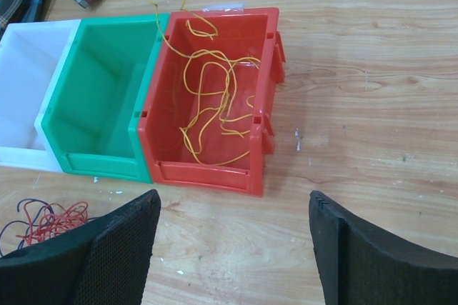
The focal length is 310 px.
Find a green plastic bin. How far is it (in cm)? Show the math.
Pixel: (97, 99)
Endpoints: (94, 176), (106, 17)
Size in pixels = sqrt((106 - 94)**2 + (176 - 17)**2) = 159 px
Real size ~ 18.5 cm
Depth = focal length * real size / size in pixels = 310 * 18.5 / 159 = 36.1 cm
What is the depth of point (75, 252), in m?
0.076
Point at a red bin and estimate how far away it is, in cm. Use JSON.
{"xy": [249, 37], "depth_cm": 33.3}
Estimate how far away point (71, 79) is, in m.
0.351
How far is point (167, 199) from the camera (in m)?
0.350
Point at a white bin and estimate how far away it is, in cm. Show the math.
Pixel: (26, 66)
Endpoints: (10, 165), (27, 23)
Size in pixels = sqrt((27 - 10)**2 + (165 - 23)**2) = 143 px
Real size ~ 18.4 cm
Depth = focal length * real size / size in pixels = 310 * 18.4 / 143 = 39.9 cm
